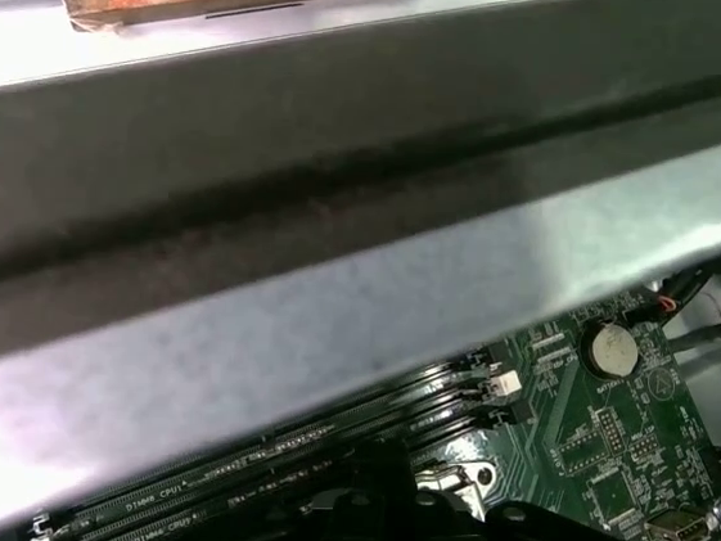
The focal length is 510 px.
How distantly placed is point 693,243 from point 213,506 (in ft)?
0.513

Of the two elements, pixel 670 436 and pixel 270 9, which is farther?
pixel 270 9

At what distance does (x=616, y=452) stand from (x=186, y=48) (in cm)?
23.5

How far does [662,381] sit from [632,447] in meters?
0.030

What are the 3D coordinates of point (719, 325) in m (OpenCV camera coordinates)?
(0.164, 0.025, 0.234)

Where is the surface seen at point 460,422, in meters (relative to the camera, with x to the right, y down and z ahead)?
(0.034, 0.052, 0.176)

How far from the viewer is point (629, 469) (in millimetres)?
191

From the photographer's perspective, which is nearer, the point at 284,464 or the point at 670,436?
the point at 284,464

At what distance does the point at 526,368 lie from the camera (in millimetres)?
190

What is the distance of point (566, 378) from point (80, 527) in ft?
0.552

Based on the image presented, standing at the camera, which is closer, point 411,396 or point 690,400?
point 411,396

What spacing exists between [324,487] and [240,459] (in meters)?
0.028

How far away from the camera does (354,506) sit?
0.100 m

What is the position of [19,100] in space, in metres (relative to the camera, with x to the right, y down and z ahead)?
(-0.015, -0.008, 0.022)

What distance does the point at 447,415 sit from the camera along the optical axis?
0.176 m

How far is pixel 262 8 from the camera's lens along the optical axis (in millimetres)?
223

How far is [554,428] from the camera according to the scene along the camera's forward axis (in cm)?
18.7

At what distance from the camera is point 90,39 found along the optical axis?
20.1 cm

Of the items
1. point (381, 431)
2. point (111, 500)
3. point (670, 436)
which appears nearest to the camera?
point (111, 500)

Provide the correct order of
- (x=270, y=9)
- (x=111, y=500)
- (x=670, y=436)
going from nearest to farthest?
(x=111, y=500) < (x=670, y=436) < (x=270, y=9)

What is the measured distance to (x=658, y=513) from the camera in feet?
0.622

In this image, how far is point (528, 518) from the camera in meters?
0.095
